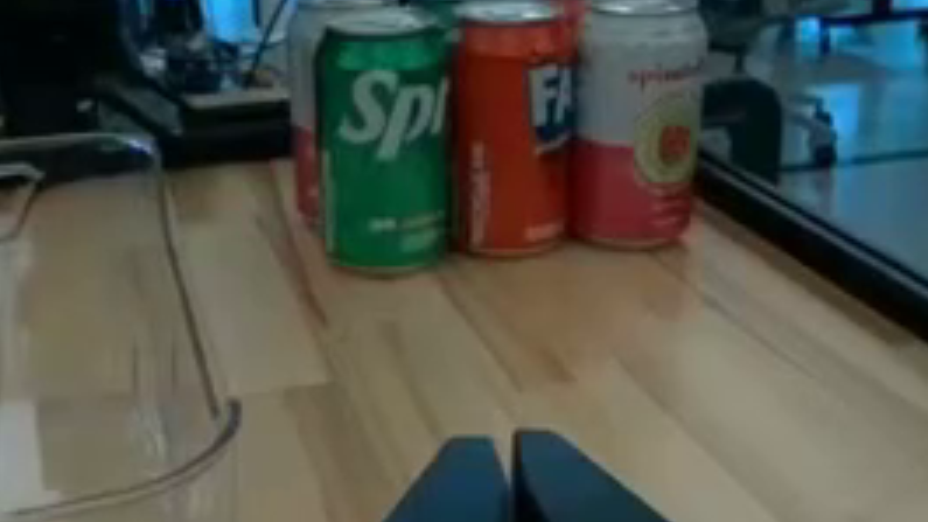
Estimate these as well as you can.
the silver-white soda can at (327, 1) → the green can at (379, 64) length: 4.3 cm.
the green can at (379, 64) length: 12.4 cm.
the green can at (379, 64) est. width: 6.1 cm.
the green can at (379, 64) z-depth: 52.1 cm.
